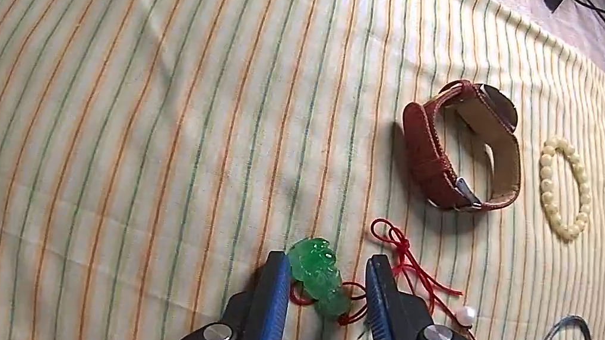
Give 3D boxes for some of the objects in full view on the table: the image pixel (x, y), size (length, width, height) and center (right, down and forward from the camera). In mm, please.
1. brown leather watch: [484, 109]; [59, 56, 19]; [71, -9, 148] mm

